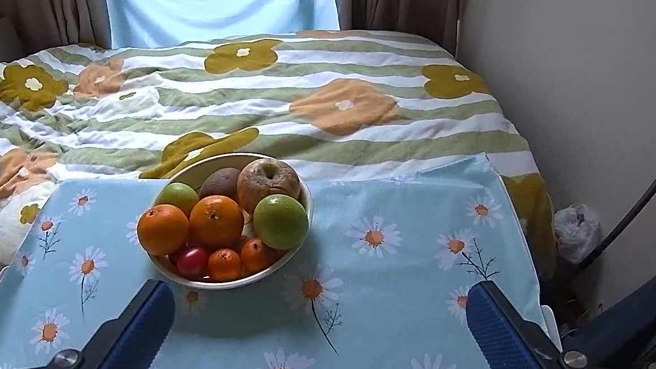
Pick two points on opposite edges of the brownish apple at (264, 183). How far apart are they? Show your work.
Physical size ~ 6.9 cm
Endpoints: (237, 192), (296, 173)
Apparent size = sqrt((296 - 237)**2 + (192 - 173)**2) = 62 px
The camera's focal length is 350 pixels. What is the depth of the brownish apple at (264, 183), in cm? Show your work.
Distance from the camera = focal length * physical size / apparent size = 350 * 6.9 / 62 = 39.0 cm
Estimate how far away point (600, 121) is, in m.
0.63
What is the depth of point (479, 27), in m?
1.17
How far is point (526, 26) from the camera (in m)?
0.87
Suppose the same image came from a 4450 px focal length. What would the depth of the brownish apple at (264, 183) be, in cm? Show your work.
Distance from the camera = focal length * physical size / apparent size = 4450 * 6.9 / 62 = 495.2 cm
